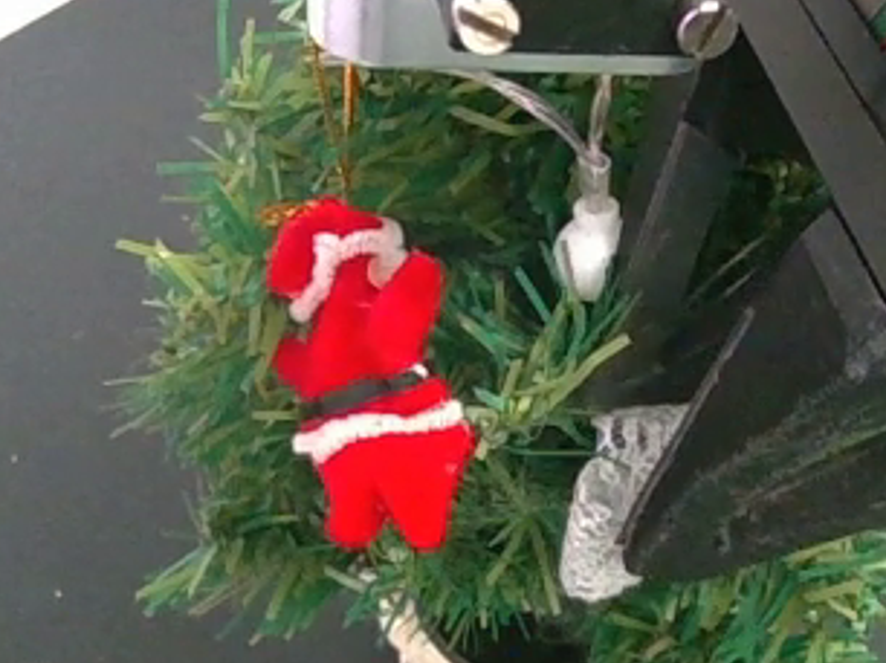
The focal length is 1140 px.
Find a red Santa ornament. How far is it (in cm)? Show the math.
Pixel: (389, 435)
Edges: (334, 201), (399, 533)
Apparent size = sqrt((399 - 334)^2 + (533 - 201)^2) = 338 px
Actual size ≈ 5.3 cm
Distance from the camera = focal length * actual size / apparent size = 1140 * 5.3 / 338 = 17.9 cm
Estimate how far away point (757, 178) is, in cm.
17.4
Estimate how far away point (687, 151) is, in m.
0.164
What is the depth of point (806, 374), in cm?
13.1
